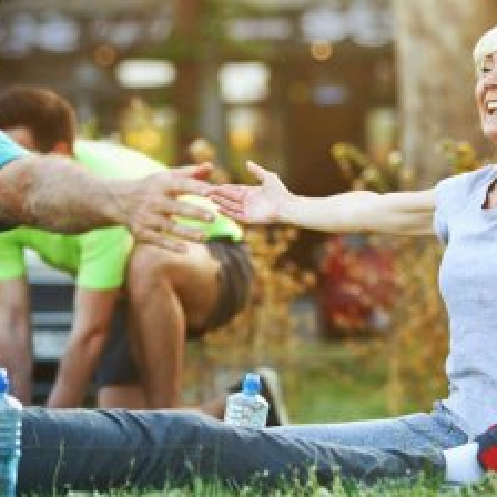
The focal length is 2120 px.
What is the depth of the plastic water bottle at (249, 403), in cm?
728.5
